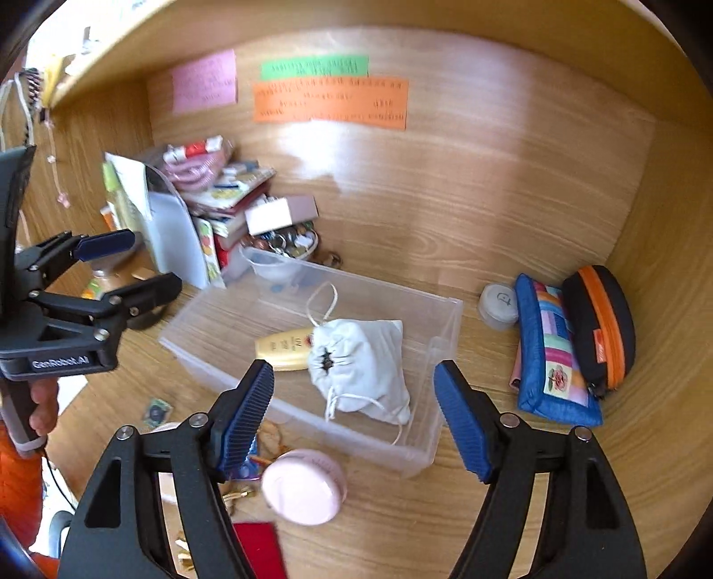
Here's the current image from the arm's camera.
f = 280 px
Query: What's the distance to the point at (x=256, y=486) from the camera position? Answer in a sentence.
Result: In this image, the depth of the point at (x=256, y=486) is roughly 19 cm.
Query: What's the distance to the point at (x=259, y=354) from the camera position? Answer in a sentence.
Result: In this image, the depth of the point at (x=259, y=354) is roughly 26 cm.
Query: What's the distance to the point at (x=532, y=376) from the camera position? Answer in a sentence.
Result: In this image, the depth of the point at (x=532, y=376) is roughly 22 cm.
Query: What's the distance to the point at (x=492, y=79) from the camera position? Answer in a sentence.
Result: In this image, the depth of the point at (x=492, y=79) is roughly 20 cm.
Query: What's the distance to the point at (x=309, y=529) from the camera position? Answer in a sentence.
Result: In this image, the depth of the point at (x=309, y=529) is roughly 17 cm.
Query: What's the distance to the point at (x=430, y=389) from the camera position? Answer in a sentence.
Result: In this image, the depth of the point at (x=430, y=389) is roughly 27 cm.
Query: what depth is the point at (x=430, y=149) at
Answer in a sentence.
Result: In camera coordinates, the point at (x=430, y=149) has a depth of 28 cm.
